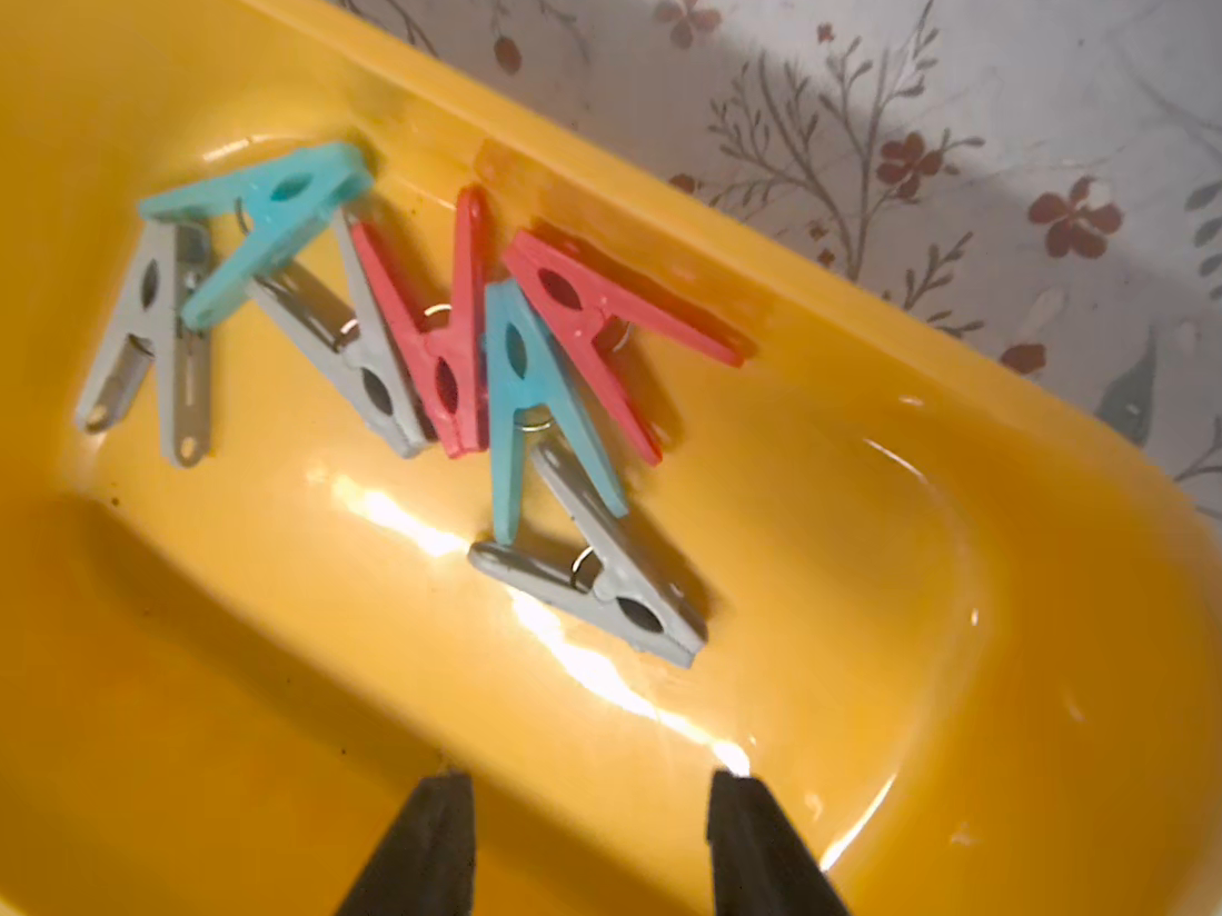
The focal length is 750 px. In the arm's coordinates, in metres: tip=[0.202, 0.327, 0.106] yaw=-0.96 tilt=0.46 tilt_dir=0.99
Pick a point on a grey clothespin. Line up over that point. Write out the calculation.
Grey clothespin: at (629, 604)
Spot straight below the gripper: (651, 629)
Offset right in the picture ≈ -0.005 m
Offset up in the picture ≈ 0.005 m
Picture right, in the arm's axes = (cos(yaw), sin(yaw)) = (cos(-0.96), sin(-0.96)) = (0.574, -0.819)
Picture up, in the arm's axes = (-sin(yaw), cos(yaw)) = (0.819, 0.574)
Move = offset right · picture right + offset up · picture up = -0.005 · (0.574, -0.819) + 0.005 · (0.819, 0.574) = (0.001, 0.007) m
New position = tip + move = (0.202, 0.327) + (0.001, 0.007) = (0.203, 0.334) m
Length of the move = √(0.001² + 0.007²) = 0.007 m
Lined up already (within 0.02 m)? 0.007 < 0.02, so yes
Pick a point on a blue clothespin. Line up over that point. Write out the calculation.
Blue clothespin: at (288, 192)
Spot straight below the gripper: (651, 629)
Offset right in the picture ≈ -0.087 m
Offset up in the picture ≈ 0.092 m
Picture right, in the arm's axes = (cos(yaw), sin(yaw)) = (cos(-0.96), sin(-0.96)) = (0.574, -0.819)
Picture up, in the arm's axes = (-sin(yaw), cos(yaw)) = (0.819, 0.574)
Move = offset right · picture right + offset up · picture up = -0.087 · (0.574, -0.819) + 0.092 · (0.819, 0.574) = (0.025, 0.124) m
New position = tip + move = (0.202, 0.327) + (0.025, 0.124) = (0.227, 0.451) m
Length of the move = √(0.025² + 0.124²) = 0.126 m
Lined up already (within 0.02 m)? 0.126 ≥ 0.02, so no
